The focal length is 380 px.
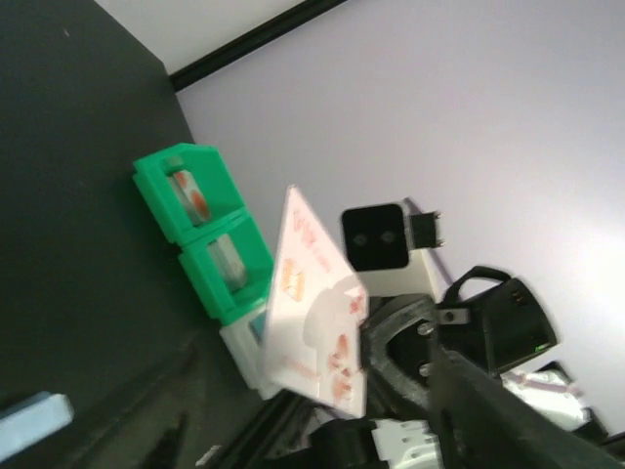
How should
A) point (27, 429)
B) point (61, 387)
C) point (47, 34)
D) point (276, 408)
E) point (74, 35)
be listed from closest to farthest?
point (27, 429) < point (61, 387) < point (47, 34) < point (74, 35) < point (276, 408)

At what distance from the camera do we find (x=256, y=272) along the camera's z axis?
2.173 ft

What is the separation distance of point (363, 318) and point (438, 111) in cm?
71.1

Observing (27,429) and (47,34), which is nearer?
(27,429)

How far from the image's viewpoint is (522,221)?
727mm

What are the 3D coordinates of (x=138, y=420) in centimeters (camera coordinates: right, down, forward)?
(-3.1, 3.3, 6.8)

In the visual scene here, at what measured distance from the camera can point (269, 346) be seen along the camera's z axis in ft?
0.297

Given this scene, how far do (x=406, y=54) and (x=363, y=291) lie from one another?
2.508ft

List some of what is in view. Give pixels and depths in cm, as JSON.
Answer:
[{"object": "card", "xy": [312, 303], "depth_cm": 11.5}]

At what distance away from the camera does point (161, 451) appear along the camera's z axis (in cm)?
8.0

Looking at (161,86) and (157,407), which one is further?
(161,86)

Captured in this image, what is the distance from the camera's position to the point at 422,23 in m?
0.791

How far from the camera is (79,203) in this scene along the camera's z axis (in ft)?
1.250

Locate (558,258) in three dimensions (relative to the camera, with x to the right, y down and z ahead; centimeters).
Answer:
(45.7, 4.0, 71.1)

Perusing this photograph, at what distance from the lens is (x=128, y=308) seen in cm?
38.4

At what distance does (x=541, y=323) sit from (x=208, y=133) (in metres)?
0.772

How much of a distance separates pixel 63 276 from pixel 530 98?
0.818 m

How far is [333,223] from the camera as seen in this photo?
2.602ft
